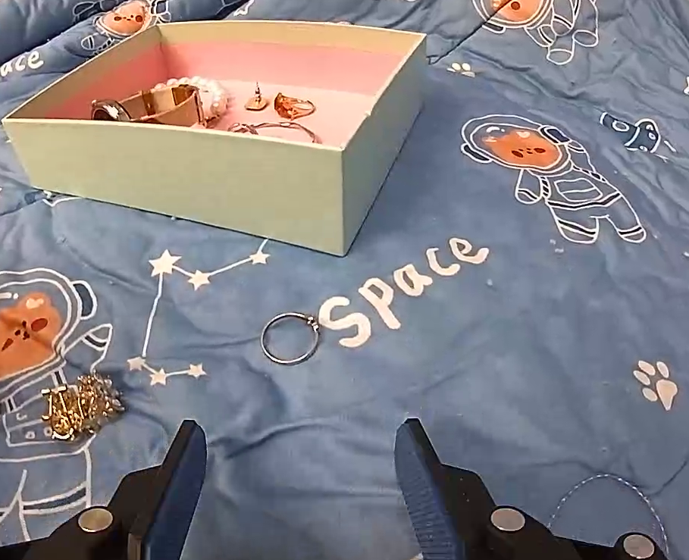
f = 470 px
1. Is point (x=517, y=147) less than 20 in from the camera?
Yes.
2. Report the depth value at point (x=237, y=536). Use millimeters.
About 109 mm.
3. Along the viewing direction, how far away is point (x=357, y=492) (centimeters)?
About 11.9 cm.
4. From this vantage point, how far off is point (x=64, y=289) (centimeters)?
About 16.8 cm.
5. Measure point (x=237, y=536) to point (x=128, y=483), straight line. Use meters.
About 0.041 m.
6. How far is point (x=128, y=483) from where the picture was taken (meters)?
About 0.082 m.
